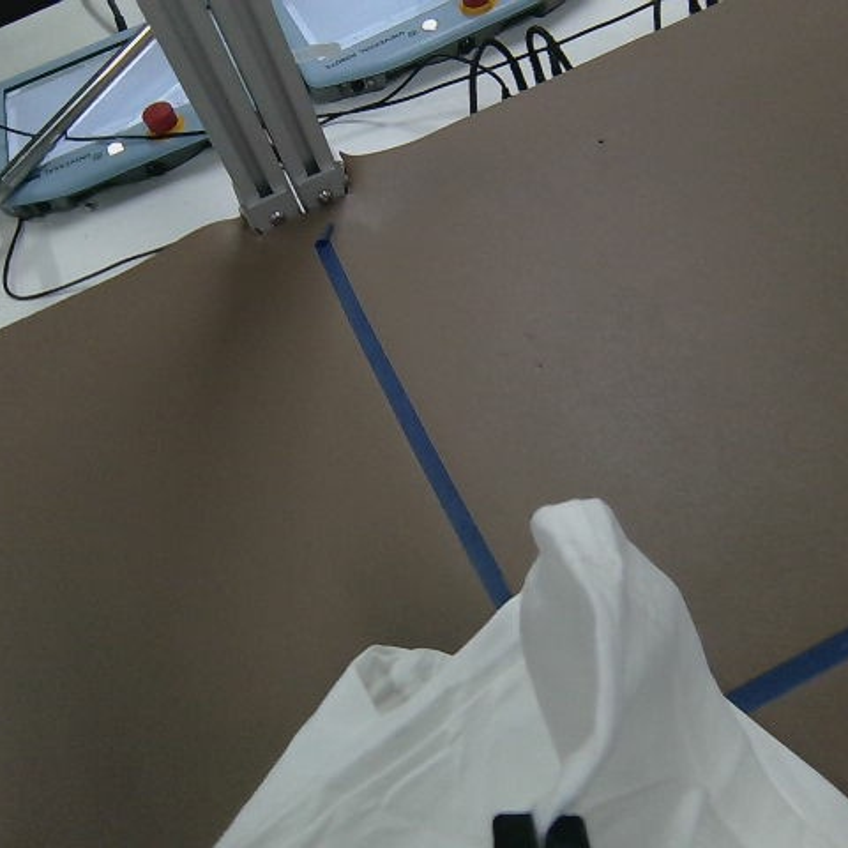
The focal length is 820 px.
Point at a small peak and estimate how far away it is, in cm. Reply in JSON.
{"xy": [599, 585], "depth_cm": 19.4}
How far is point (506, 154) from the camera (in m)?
0.525
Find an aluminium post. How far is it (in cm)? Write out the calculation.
Pixel: (246, 124)
Edge pixels: (200, 119), (297, 71)
Span in the image = √((297 − 200)² + (119 − 71)²) = 108 px
Actual span ≈ 6.0 cm
Depth = focal length × actual span ÷ span in the image = 820 × 6.0 ÷ 108 = 45.6 cm
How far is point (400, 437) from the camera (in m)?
0.417
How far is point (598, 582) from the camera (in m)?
0.194
